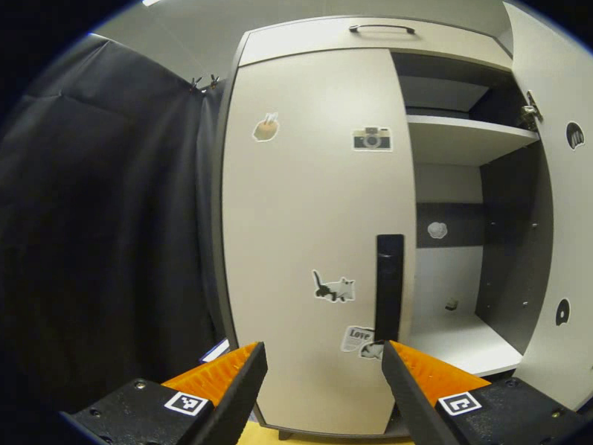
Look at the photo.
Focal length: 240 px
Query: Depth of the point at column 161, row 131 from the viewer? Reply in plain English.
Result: Close to 668 mm.
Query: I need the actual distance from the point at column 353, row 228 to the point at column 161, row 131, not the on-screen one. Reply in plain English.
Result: Around 775 mm.
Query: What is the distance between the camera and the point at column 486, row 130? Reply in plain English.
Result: About 243 mm.
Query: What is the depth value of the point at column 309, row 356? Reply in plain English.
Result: That's 284 mm.
